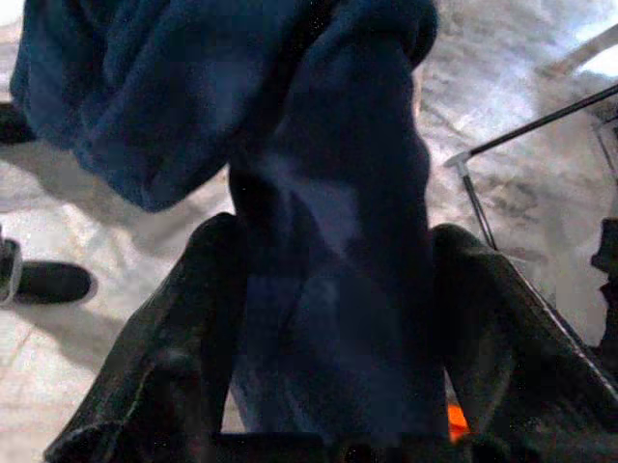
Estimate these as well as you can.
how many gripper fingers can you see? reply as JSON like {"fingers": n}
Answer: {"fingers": 2}
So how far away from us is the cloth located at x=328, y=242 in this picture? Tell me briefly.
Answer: Close to 87 mm.
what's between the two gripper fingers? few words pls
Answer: dark blue fabric
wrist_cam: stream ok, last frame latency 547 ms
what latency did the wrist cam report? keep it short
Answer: 547 ms
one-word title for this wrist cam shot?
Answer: Fabric
